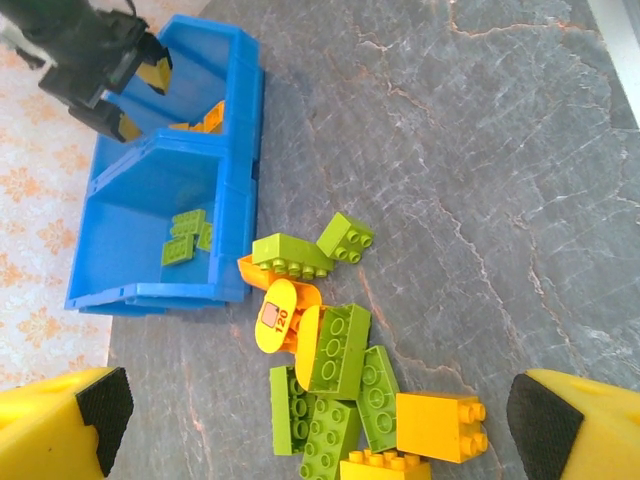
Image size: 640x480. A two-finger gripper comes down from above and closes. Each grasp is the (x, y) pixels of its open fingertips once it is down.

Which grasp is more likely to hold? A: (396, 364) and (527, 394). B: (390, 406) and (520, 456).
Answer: B

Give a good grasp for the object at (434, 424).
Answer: [[446, 375], [452, 470]]

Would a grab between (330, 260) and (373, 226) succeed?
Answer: No

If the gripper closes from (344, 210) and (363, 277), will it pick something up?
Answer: Yes

